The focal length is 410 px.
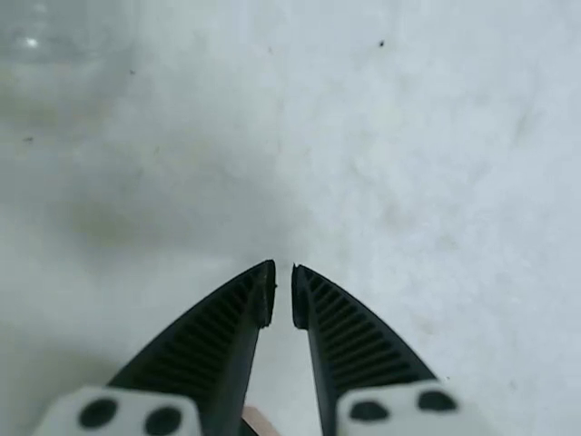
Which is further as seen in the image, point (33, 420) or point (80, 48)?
point (33, 420)

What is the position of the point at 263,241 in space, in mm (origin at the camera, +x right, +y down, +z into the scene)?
(-12, 8, 139)

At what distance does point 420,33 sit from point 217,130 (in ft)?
0.211

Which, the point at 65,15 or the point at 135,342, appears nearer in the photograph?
the point at 65,15

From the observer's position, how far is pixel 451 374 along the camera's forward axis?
0.524ft

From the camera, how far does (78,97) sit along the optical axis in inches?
4.80

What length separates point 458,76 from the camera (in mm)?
117

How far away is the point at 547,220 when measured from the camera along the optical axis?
0.442ft

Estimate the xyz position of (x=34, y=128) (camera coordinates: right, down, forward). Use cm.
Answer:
(-8.1, -2.7, 12.5)

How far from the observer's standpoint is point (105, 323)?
0.153 metres

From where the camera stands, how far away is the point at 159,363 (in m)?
0.088

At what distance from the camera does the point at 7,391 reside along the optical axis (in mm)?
168

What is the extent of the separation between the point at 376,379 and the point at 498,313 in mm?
85

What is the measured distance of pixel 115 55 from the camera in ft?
0.385

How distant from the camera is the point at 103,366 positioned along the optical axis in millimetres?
161

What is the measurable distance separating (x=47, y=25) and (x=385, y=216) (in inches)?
4.48

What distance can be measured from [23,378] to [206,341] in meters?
0.119

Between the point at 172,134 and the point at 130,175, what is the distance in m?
0.020

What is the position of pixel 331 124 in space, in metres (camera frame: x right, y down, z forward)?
(0.010, -0.028, 0.123)
